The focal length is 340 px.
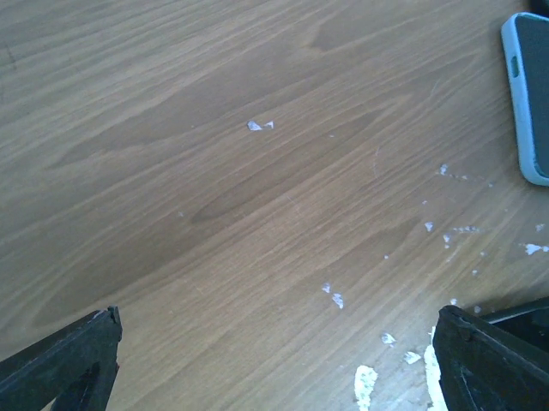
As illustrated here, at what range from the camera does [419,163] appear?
0.795 feet

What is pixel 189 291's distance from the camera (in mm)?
193

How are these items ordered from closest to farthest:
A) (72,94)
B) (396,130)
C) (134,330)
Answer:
(134,330) → (72,94) → (396,130)

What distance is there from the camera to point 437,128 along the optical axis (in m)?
0.25

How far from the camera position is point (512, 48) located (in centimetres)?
27.2

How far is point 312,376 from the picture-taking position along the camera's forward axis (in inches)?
7.65

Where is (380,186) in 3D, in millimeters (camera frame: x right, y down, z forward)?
(74, -16, 232)

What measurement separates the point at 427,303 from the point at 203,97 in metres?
0.20

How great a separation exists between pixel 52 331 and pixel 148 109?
0.14m

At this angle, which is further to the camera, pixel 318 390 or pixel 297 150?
pixel 297 150

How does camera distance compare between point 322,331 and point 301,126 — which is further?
point 301,126

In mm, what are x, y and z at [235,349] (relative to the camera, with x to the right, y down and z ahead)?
(-21, 80, 190)

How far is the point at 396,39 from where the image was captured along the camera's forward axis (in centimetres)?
26.6

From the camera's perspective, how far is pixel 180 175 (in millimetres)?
208

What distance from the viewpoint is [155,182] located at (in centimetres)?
20.4

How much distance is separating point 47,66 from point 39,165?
6.6 centimetres

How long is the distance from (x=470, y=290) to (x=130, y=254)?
220mm

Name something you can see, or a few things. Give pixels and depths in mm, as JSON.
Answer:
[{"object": "counter", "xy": [171, 128], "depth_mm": 214}]
